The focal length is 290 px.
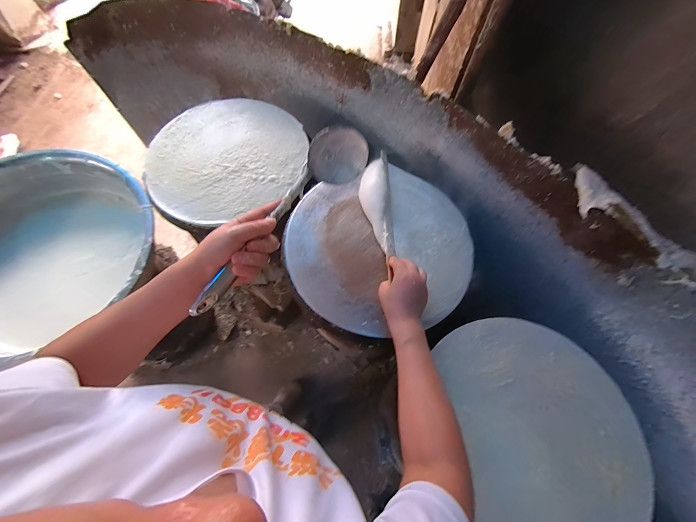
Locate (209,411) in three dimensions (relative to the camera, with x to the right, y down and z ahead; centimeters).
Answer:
(-14.6, 15.8, 30.9)

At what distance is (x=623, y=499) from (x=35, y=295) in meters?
1.393

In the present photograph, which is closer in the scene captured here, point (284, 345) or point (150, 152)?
point (150, 152)

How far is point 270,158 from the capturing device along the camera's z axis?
2.274ft

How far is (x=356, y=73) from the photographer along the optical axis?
0.693 m

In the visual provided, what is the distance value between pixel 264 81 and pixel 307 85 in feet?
0.529

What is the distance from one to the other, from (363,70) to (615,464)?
0.872m

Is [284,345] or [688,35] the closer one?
[688,35]

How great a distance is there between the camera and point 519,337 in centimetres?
54.3

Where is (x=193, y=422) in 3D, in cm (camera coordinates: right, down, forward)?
(-14.9, 15.6, 28.2)

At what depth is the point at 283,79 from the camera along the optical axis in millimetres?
856

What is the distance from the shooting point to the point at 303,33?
700 millimetres

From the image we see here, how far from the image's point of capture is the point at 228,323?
4.534ft

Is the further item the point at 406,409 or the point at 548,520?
the point at 548,520

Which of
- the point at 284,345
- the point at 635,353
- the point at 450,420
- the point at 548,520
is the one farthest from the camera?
the point at 284,345

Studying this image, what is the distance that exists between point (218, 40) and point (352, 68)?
44.4 cm

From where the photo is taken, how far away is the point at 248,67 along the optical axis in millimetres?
880

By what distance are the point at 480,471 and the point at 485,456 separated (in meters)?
0.023

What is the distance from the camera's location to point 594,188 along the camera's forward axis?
49.6 centimetres

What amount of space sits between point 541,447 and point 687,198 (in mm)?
648

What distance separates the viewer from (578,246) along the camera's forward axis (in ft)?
1.845

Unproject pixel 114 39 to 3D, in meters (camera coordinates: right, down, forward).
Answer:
(-0.637, -0.604, 0.798)

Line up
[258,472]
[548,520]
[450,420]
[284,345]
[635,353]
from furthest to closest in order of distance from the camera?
[284,345], [635,353], [548,520], [450,420], [258,472]
